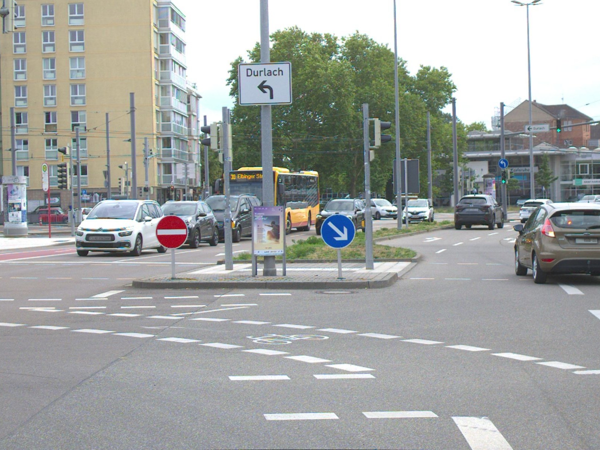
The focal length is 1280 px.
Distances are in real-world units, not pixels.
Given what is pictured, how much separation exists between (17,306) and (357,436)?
35.7ft

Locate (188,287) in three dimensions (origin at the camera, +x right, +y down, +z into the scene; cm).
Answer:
(-190, 106, 2184)

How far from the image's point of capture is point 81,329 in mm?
15059

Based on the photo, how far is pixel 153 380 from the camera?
1076 cm

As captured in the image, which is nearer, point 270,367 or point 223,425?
point 223,425

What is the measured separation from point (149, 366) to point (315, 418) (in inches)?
123

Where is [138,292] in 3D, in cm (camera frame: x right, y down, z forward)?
(-266, 110, 2111)

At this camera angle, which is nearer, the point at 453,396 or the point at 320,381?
the point at 453,396

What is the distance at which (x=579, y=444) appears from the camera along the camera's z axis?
814 cm

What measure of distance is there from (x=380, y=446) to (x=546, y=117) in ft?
235

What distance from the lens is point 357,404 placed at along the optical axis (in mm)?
9452

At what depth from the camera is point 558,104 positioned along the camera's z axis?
77844 millimetres

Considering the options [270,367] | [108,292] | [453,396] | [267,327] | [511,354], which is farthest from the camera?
[108,292]

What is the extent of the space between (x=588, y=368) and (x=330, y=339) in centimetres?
315

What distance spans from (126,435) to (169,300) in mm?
11284

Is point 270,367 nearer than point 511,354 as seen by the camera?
Yes

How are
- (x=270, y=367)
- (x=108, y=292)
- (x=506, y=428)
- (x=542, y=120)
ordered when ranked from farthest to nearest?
(x=542, y=120), (x=108, y=292), (x=270, y=367), (x=506, y=428)

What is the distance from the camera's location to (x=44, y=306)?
18461 mm

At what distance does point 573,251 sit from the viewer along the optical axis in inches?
863

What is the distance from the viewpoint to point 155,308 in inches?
708

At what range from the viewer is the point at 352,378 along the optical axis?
1092 cm

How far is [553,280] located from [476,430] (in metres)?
14.3

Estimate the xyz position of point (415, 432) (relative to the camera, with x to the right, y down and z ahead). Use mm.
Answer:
(757, 1345, 8402)
